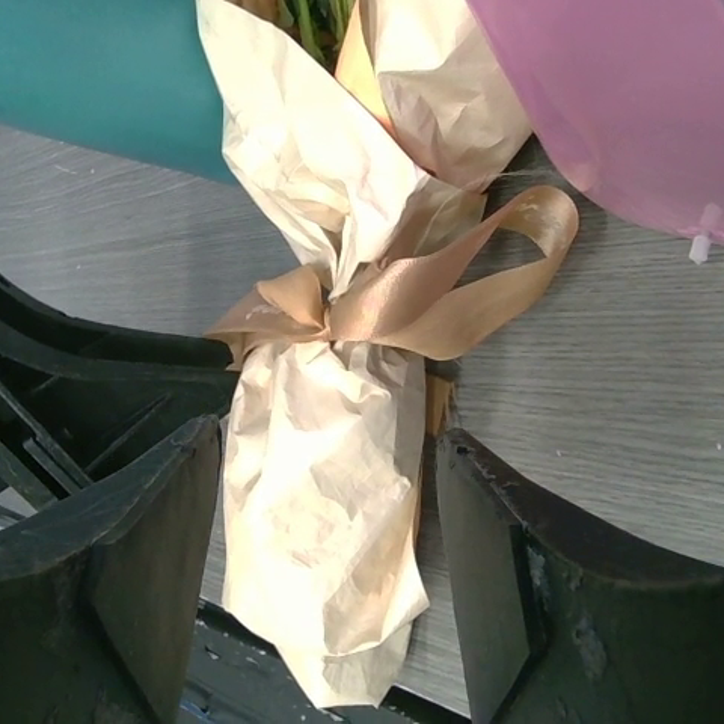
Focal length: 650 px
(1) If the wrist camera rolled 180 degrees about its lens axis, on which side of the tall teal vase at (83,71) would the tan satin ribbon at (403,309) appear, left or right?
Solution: Left
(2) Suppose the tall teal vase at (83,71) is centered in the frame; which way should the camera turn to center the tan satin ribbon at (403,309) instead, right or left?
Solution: Right
